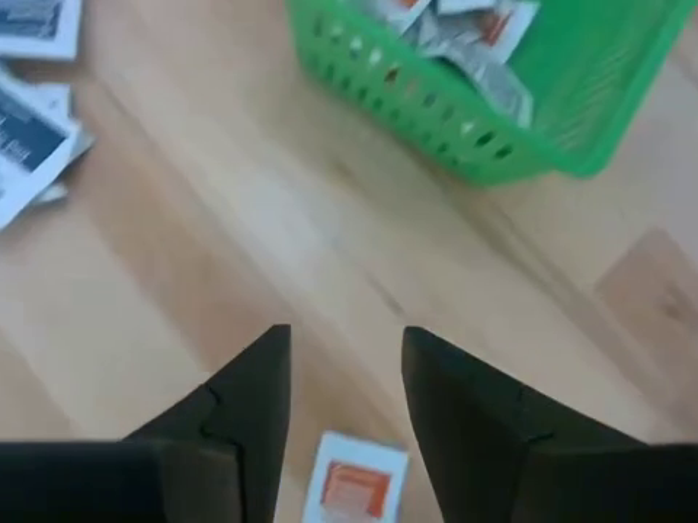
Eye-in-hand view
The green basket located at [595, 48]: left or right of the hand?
Right!
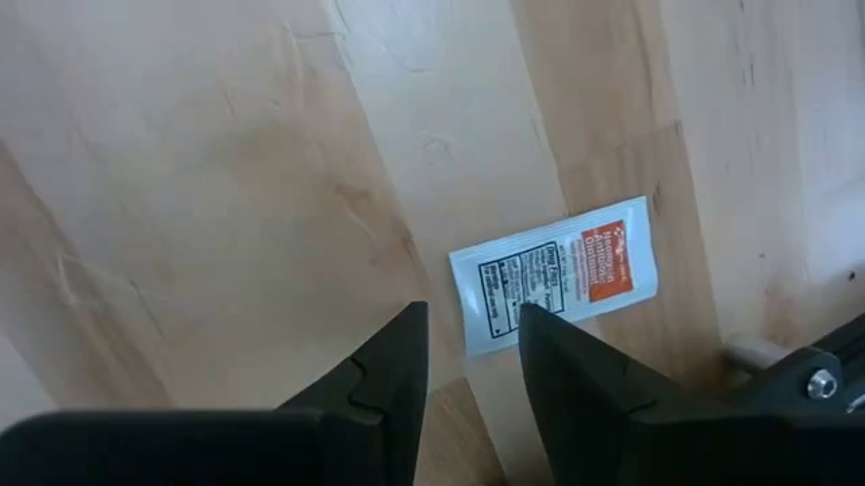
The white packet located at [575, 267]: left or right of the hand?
Right!
